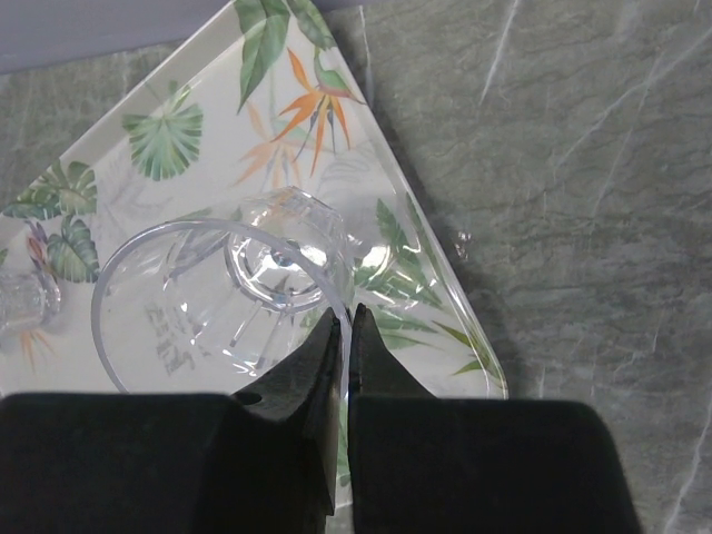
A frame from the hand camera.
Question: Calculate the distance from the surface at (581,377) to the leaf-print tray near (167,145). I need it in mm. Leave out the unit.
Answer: 303

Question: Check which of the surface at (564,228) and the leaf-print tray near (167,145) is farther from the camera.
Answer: leaf-print tray near (167,145)

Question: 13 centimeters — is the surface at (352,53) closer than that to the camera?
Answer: no

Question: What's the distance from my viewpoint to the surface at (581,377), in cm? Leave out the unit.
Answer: 22.7

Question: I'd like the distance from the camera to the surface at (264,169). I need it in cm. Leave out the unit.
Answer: 28.2

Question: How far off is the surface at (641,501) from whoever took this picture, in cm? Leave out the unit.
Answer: 22.1

